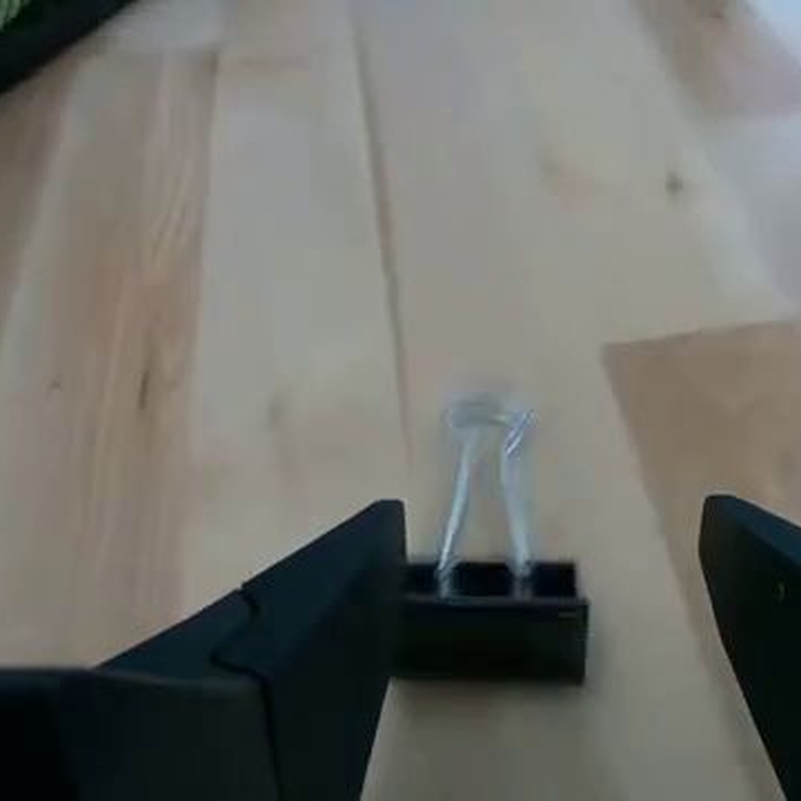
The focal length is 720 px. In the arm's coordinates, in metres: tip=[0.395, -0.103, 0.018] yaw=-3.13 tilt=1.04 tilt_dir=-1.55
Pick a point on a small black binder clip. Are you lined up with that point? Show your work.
Small black binder clip: at (492, 619)
Spot straight below the gripper: (553, 581)
Error right in the image ≈ -0.011 m
Error up in the image ≈ -0.008 m
Image right, in the arm's axes = (cos(yaw), sin(yaw)) = (cos(-3.13), sin(-3.13)) = (-1.000, -0.012)
Image up, in the arm's axes = (-sin(yaw), cos(yaw)) = (0.012, -1.000)
Move = error right × image right + error up × image up = -0.011 × (-1.000, -0.012) + (-0.008) × (0.012, -1.000) = (0.011, 0.008) m
New position = tip + move = (0.395, -0.103) + (0.011, 0.008) = (0.406, -0.095) m
Distance to move = √(0.011² + 0.008²) = 0.014 m
Lined up (within 0.02 m)? 0.014 < 0.02, so yes
